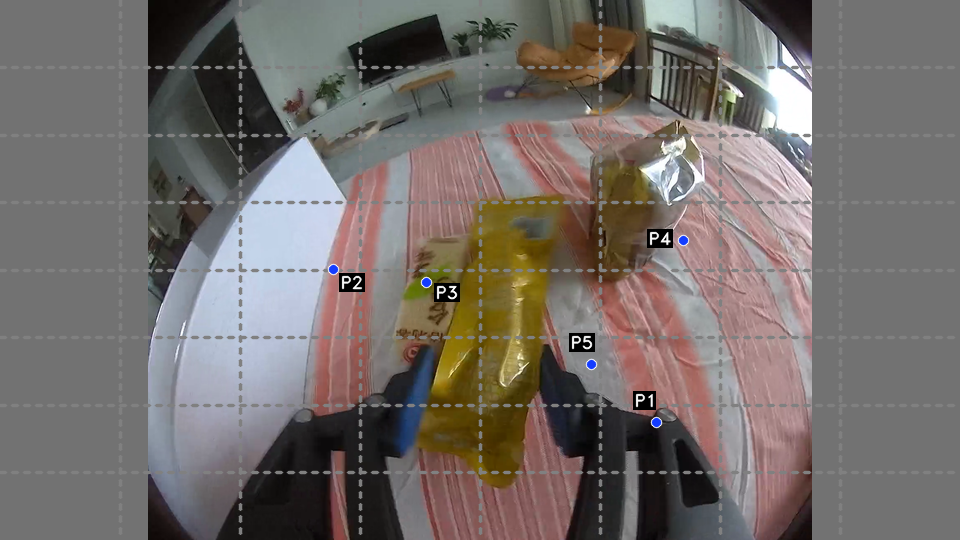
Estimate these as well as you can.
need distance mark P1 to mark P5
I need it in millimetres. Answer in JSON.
{"answer_mm": 57}

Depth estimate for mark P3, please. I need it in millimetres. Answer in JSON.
{"answer_mm": 145}

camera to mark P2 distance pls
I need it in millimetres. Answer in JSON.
{"answer_mm": 192}

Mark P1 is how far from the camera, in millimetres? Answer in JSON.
{"answer_mm": 61}

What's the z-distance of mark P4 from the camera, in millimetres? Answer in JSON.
{"answer_mm": 143}

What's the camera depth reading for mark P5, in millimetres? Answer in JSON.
{"answer_mm": 118}

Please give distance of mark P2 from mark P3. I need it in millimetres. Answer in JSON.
{"answer_mm": 107}

